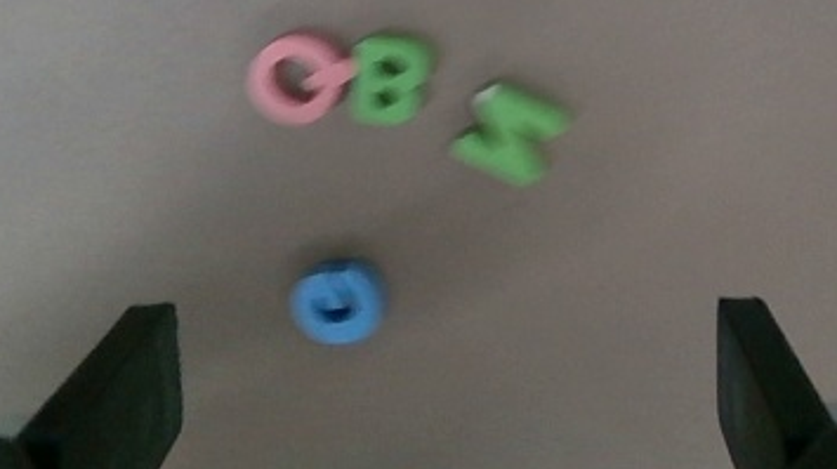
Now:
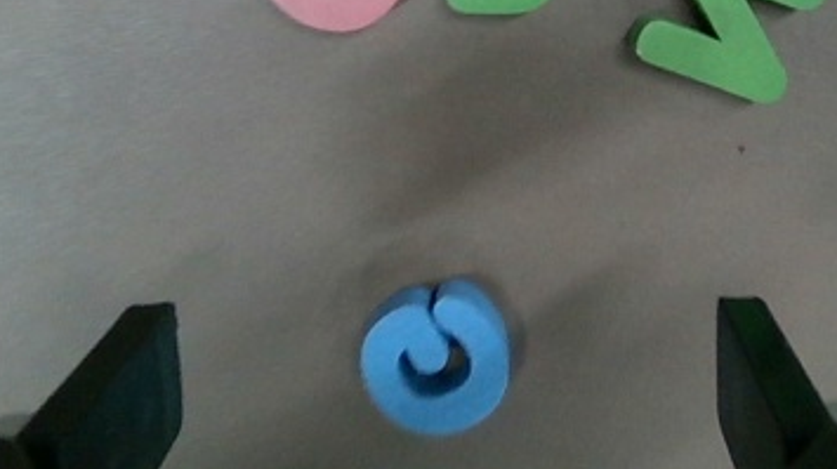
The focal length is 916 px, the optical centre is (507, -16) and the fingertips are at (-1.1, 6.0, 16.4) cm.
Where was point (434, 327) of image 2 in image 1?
[339, 285]
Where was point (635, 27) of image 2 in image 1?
[456, 136]
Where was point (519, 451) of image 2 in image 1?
[385, 356]
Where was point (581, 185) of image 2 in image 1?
[423, 216]
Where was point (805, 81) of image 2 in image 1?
[548, 174]
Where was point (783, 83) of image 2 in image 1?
[535, 174]
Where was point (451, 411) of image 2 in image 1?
[344, 331]
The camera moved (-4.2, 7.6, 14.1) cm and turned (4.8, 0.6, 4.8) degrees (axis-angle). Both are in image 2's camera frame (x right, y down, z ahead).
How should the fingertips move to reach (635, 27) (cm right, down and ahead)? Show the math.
Match in image 1: (456, 136)
Lens distortion: small
Without the rotation = (456, 136) rotated by (-4.8, -0.6, -4.8) degrees = (462, 220)
Shift in y = 220 - 27 = 193 px
Pixels from centre = 220 - (-16) = 236 px
Depth = (focal length × move down - pixels from centre × move ahead) / shift = (916 × 7.6 - 236 × 14.1) / 193 = (6961.6 - 3327.6) / 193 = 3634 / 193 = 18.8 cm
Right of the camera = (x - centre x) × depth / focal length = (635 - 507) × 18.8 / 916 = 2.6 cm
Down from the camera = (y - centre y) × depth / focal length = (27 - (-16)) × 18.8 / 916 = 0.9 cm
Offset = (right, down, depth) - fingertips = (2.6, 0.9, 18.8) - (-1.1, 6.0, 16.4) = (3.7, -5.1, 2.4) cm
Would the fingertips close on that exact spot? no
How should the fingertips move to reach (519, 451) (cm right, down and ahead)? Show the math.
Match in image 1: (385, 356)
Lens distortion: small
Without the rotation = (385, 356) rotated by (-4.8, -0.6, -4.8) degrees = (406, 459)
Shift in x = 406 - 519 = -113 px
Pixels from centre = 406 - 507 = -101 px
Depth = (focal length × move right - pixels from centre × move ahead) / shift = (916 × (-4.2) - (-101) × 14.1) / (-113) = (-3847.2 - (-1424.1)) / (-113) = -2423.1 / (-113) = 21.4 cm
Right of the camera = (x - centre x) × depth / focal length = (519 - 507) × 21.4 / 916 = 0.3 cm
Down from the camera = (y - centre y) × depth / focal length = (451 - (-16)) × 21.4 / 916 = 10.9 cm
Offset = (right, down, depth) - fingertips = (0.3, 10.9, 21.4) - (-1.1, 6.0, 16.4) = (1.4, 4.9, 5.0) cm
Would the fingertips close on that exact spot? no
